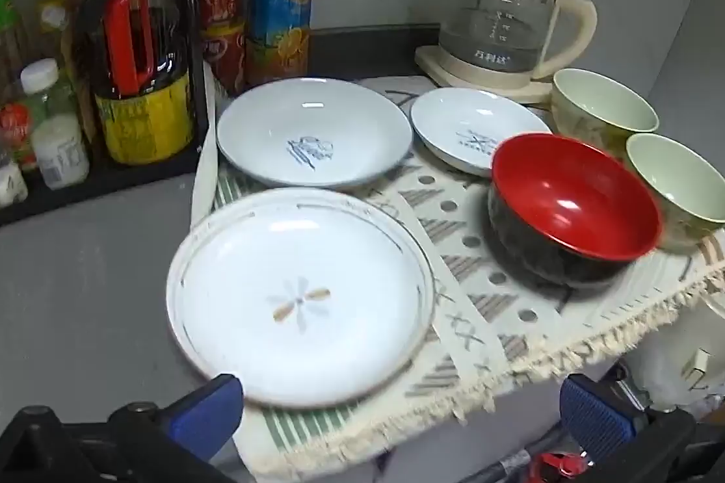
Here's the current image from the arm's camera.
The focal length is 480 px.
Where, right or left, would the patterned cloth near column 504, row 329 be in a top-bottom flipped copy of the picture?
right

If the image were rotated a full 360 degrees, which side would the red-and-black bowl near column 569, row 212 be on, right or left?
right

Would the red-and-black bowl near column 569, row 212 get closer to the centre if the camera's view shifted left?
no

